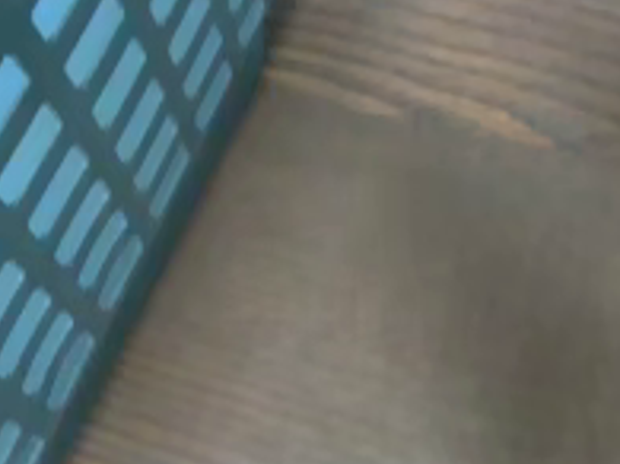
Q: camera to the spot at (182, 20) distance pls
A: 327 mm
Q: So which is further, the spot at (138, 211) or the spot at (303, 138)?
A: the spot at (303, 138)
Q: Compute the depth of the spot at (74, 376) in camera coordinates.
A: 348 mm
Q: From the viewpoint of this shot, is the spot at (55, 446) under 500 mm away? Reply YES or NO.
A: YES
